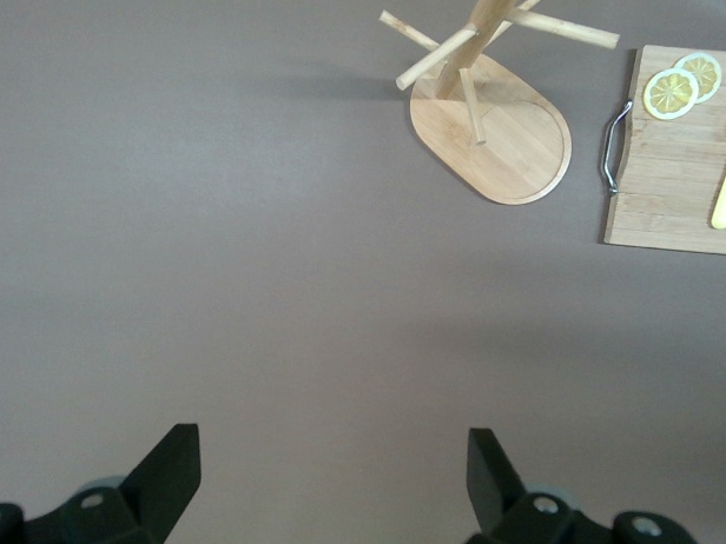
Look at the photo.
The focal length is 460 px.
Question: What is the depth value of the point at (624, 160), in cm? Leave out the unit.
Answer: 56.9

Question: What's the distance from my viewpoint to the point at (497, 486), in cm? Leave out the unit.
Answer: 11.5

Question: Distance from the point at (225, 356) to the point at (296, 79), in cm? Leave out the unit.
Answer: 37.9

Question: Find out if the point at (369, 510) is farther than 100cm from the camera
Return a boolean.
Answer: false

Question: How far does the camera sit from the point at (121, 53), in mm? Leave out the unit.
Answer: 578

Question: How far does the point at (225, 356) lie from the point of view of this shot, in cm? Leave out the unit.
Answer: 63.1

